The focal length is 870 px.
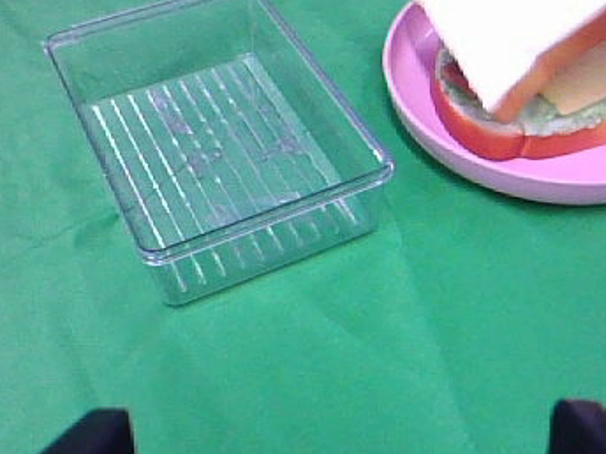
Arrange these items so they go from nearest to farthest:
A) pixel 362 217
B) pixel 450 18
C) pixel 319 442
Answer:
pixel 319 442, pixel 362 217, pixel 450 18

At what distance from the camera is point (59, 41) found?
0.52 metres

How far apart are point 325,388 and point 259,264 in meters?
0.08

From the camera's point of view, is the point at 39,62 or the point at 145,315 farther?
the point at 39,62

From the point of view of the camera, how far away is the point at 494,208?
1.563 feet

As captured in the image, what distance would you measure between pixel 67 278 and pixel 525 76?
26.1cm

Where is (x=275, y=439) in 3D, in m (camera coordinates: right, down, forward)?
(-0.012, 0.095, 0.391)

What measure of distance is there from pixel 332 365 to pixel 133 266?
122 millimetres

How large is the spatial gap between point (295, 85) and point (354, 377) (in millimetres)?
191

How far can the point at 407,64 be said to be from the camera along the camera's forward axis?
1.761ft

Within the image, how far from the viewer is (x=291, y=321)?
43.3cm

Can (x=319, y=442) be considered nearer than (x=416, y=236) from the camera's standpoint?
Yes

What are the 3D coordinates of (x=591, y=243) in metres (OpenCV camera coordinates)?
(0.153, 0.009, 0.457)

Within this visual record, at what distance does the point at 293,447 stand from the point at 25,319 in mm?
154

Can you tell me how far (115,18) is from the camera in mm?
525

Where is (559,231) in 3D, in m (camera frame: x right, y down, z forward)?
(0.138, 0.002, 0.464)

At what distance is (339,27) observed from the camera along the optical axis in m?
0.59

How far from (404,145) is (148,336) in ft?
0.62

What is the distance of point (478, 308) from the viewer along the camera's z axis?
433 millimetres

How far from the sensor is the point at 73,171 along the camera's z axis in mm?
509

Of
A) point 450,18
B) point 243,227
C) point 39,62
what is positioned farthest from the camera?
point 39,62

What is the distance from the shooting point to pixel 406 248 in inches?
18.12
